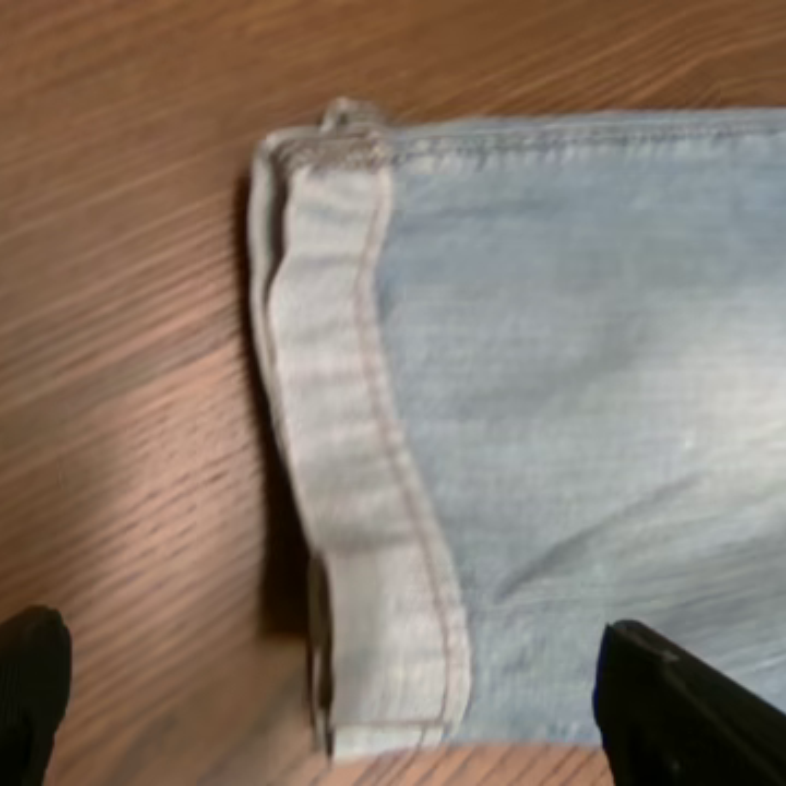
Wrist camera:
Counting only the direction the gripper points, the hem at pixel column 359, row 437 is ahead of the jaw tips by 11.7 centimetres.
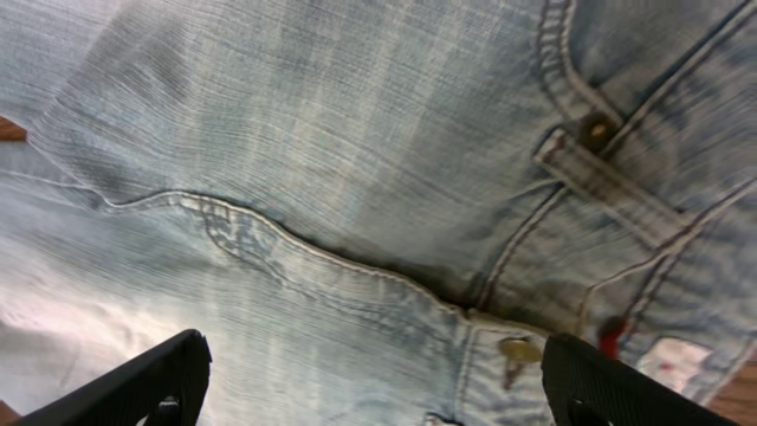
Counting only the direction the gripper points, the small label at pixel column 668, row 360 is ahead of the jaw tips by 4.4 centimetres.
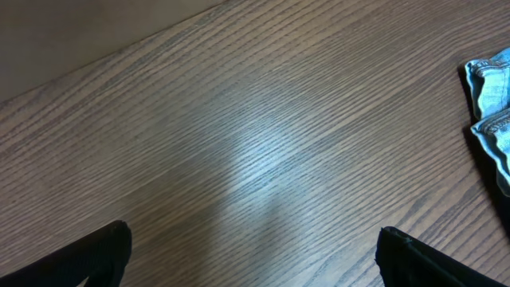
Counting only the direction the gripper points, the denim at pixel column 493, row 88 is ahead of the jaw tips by 17.6 centimetres.
